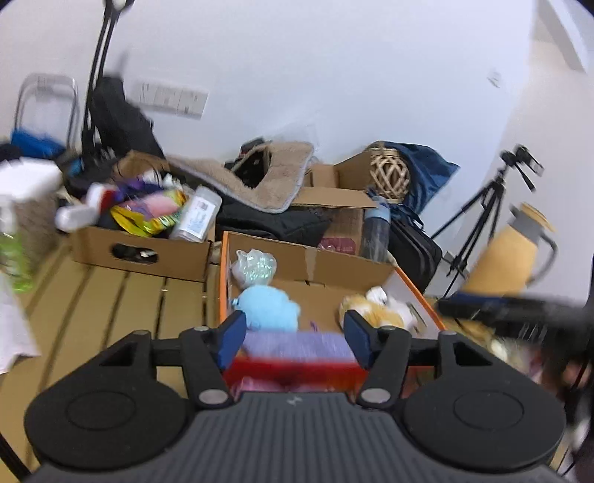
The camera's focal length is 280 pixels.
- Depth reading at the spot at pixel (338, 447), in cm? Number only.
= 4.3
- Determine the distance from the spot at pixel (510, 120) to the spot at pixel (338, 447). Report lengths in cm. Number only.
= 166.8
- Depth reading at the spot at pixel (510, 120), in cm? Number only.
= 102.7
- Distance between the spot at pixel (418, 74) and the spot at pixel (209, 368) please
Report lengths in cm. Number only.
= 116.0
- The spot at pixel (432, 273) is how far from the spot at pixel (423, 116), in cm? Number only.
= 72.4
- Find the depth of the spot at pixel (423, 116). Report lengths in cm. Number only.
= 94.1
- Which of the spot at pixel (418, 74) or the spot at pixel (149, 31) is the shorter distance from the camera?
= spot at pixel (149, 31)
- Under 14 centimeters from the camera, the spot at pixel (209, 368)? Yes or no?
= yes
